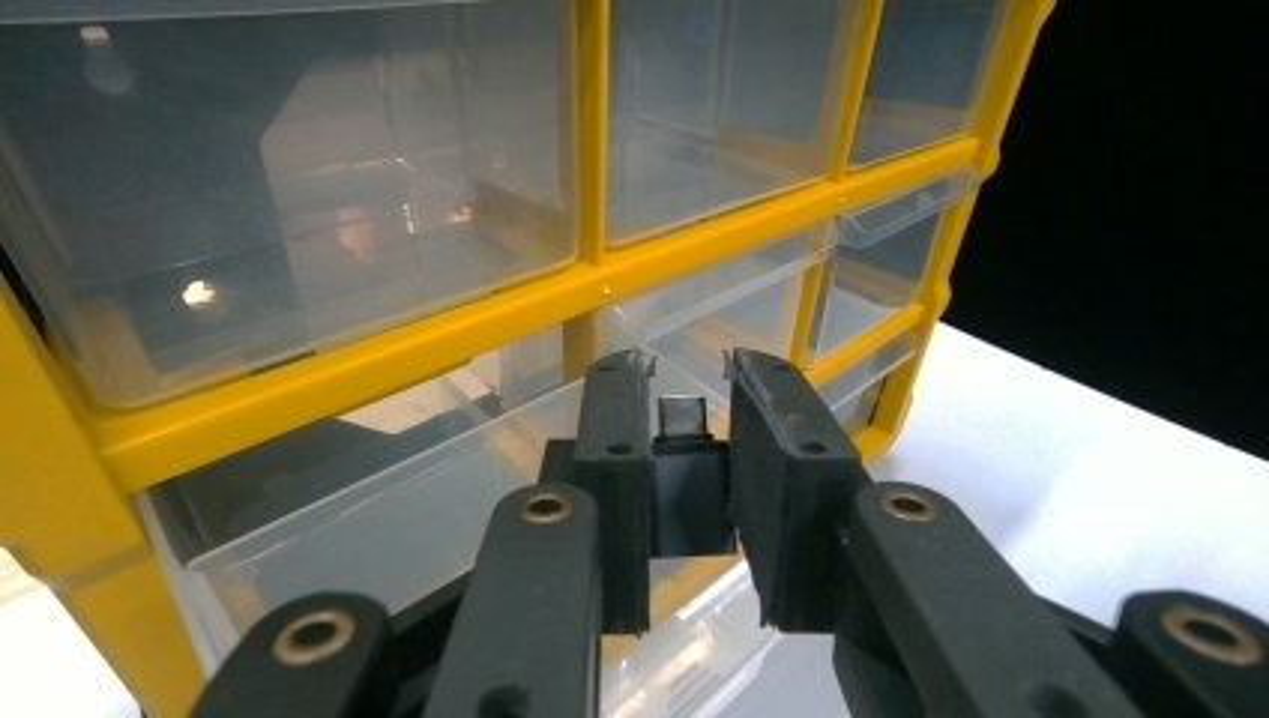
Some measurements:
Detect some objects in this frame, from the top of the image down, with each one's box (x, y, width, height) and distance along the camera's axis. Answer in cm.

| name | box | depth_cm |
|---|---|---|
| yellow drawer cabinet | [0, 0, 1054, 715] | 12.4 |
| clear plastic drawer | [0, 0, 575, 407] | 11.8 |
| clear plastic drawer | [608, 0, 248, 245] | 19.9 |
| clear plastic drawer | [850, 0, 156, 165] | 27.0 |
| clear plastic drawer | [811, 171, 168, 191] | 32.3 |

